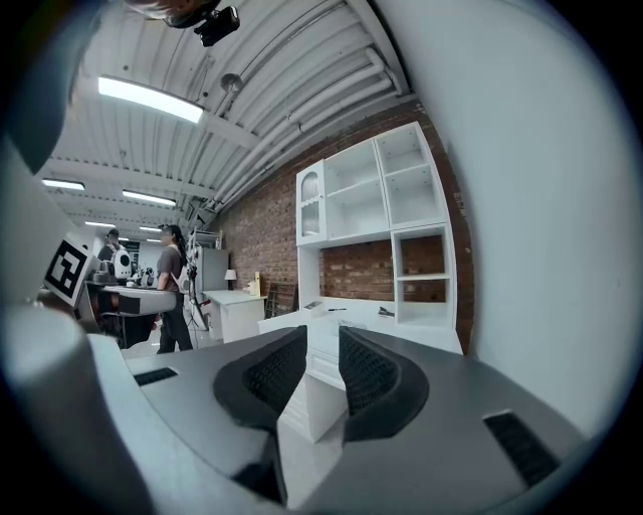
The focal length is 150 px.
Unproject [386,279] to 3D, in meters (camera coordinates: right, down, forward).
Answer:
(0.483, 0.181, 1.063)

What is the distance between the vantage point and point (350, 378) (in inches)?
3.57

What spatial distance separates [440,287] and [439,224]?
472 millimetres

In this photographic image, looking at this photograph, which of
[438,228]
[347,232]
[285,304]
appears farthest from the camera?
[285,304]

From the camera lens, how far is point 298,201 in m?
1.209

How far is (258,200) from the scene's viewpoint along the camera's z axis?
2299 mm

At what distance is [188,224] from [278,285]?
4151mm

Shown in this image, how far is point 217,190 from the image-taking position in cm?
304.9

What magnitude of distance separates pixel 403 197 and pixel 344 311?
920 millimetres

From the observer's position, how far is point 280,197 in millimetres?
1925

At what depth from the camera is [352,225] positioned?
3.861 feet

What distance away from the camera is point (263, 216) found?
7.080 feet

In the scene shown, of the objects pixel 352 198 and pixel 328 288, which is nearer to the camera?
pixel 352 198

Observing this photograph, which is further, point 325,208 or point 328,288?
point 328,288

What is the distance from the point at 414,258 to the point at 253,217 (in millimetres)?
2355

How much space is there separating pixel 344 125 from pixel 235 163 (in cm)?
203.8

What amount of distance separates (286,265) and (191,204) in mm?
3601

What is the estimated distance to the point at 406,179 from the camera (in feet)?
2.601

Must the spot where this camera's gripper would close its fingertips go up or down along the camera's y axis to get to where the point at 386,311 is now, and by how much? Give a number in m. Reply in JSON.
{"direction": "down", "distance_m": 0.300}

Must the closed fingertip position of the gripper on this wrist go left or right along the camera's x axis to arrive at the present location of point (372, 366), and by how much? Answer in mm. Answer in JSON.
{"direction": "right", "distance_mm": 37}

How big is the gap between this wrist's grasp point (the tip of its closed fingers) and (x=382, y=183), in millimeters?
917

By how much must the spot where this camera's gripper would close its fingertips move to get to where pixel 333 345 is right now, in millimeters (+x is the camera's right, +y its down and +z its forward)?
(56, 324, 466)

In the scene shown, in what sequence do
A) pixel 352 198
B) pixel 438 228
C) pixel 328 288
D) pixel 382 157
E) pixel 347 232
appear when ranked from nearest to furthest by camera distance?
1. pixel 438 228
2. pixel 382 157
3. pixel 352 198
4. pixel 347 232
5. pixel 328 288

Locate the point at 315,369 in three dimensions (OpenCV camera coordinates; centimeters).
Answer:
(-2.3, 49.5, 56.0)

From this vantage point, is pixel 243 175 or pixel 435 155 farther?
pixel 243 175

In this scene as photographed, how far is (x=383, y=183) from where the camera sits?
799 millimetres

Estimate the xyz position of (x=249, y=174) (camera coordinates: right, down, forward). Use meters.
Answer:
(-1.121, -1.257, 2.076)
